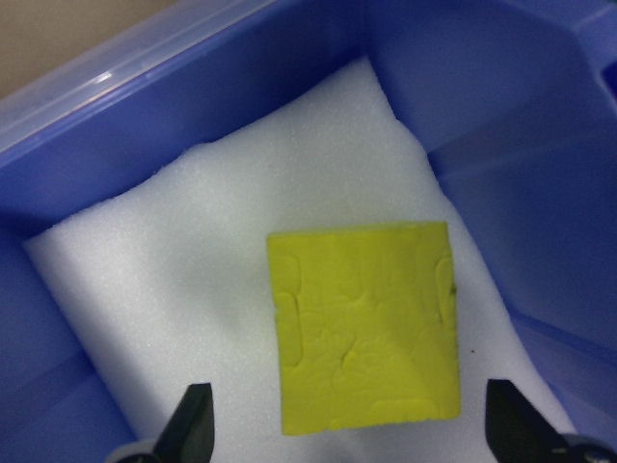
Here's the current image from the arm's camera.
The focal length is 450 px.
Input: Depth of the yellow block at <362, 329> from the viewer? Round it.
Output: Close to 5 inches.
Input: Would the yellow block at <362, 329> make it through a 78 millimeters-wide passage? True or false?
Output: true
